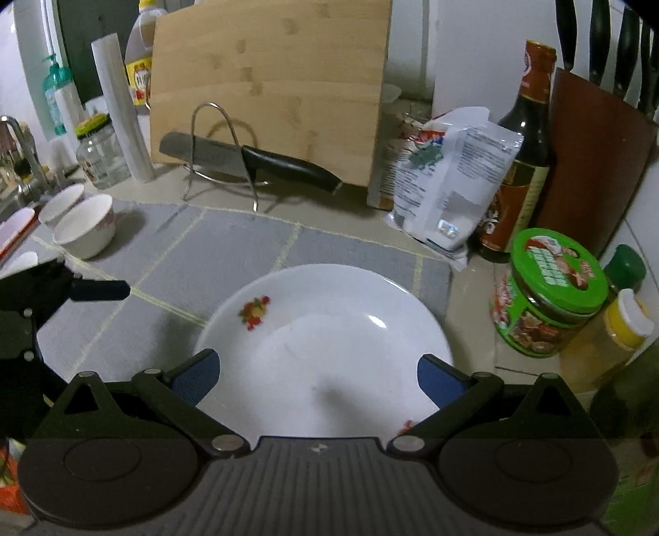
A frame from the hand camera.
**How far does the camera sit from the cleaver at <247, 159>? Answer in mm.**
approx. 339 millimetres

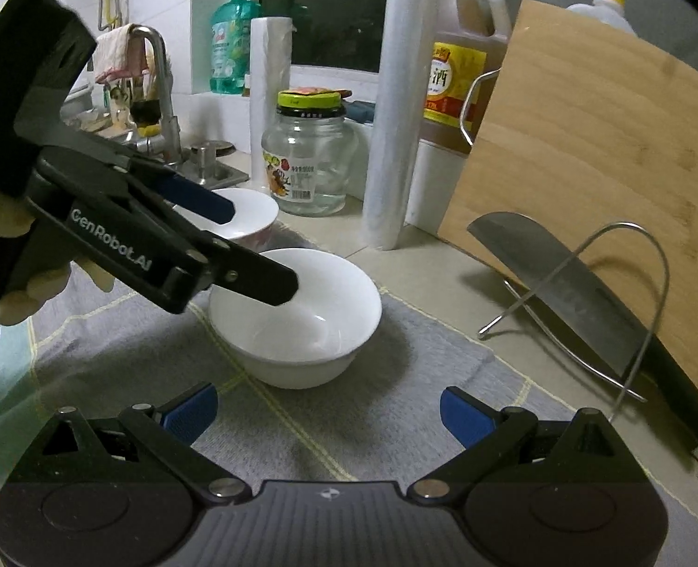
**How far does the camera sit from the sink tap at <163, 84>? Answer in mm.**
approx. 477 millimetres

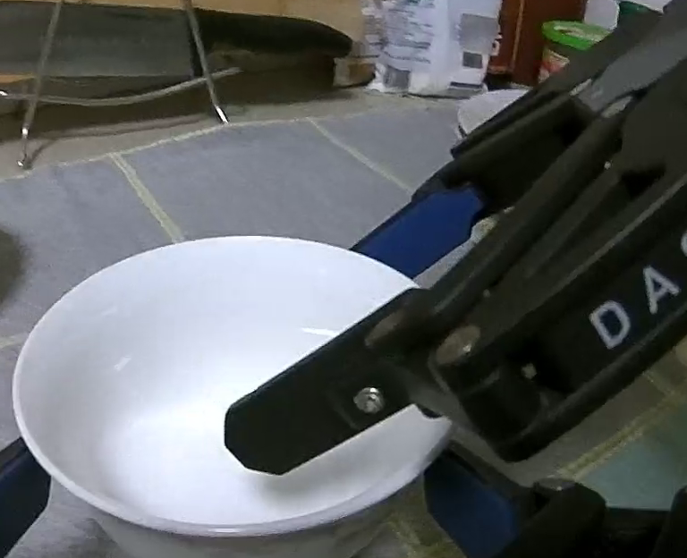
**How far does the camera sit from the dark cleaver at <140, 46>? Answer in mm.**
approx. 398 millimetres

